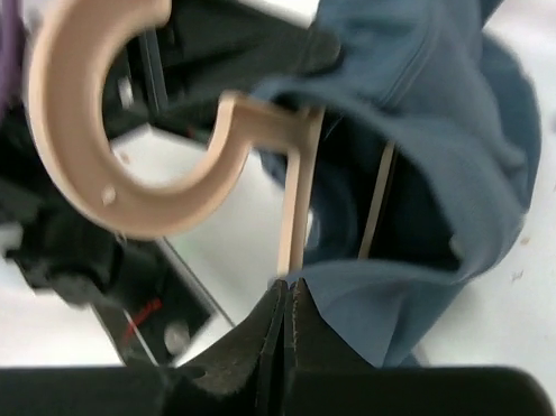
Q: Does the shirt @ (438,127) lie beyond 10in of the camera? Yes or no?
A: no
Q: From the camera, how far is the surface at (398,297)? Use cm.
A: 22.6cm
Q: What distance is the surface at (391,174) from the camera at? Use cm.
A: 28.0cm
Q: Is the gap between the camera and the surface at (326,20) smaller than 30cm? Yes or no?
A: yes
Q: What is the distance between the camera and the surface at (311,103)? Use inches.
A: 7.5in
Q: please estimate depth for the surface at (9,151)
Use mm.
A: 281mm
